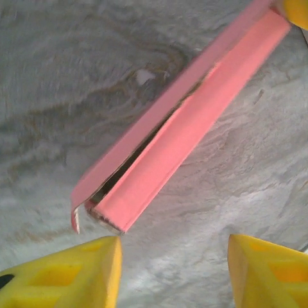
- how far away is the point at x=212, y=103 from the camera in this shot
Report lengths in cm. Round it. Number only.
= 16
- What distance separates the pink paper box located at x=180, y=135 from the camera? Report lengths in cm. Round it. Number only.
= 14
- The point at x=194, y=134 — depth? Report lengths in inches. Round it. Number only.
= 6
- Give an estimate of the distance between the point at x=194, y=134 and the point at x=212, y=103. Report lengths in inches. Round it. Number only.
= 1
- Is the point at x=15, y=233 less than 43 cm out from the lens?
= Yes
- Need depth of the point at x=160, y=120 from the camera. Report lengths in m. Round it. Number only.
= 0.14
